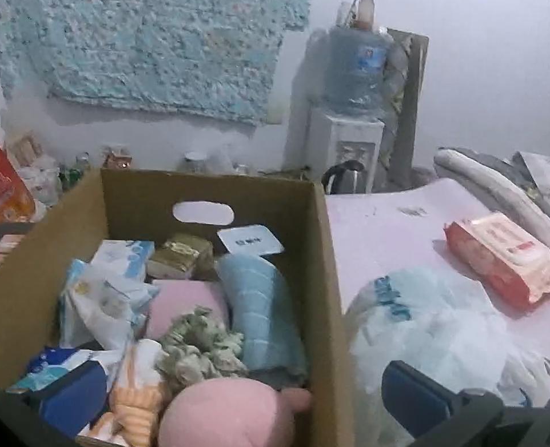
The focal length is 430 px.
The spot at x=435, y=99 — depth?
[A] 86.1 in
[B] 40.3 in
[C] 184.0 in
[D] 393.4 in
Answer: A
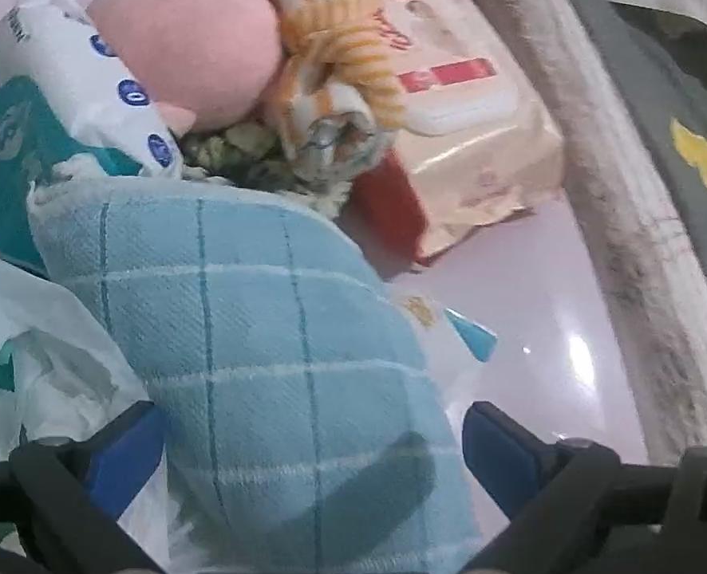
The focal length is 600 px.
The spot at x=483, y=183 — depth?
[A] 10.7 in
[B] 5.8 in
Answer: A
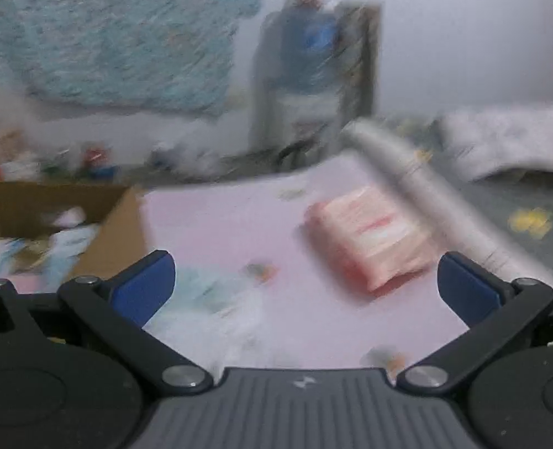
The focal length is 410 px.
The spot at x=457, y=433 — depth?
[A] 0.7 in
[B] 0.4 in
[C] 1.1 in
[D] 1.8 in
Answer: D
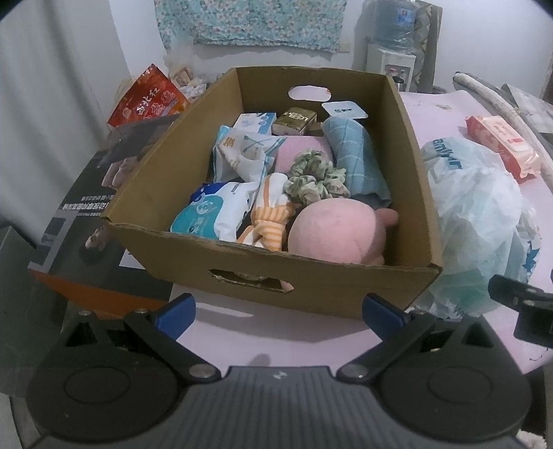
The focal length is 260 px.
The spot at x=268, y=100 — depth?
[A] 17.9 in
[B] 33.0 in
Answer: A
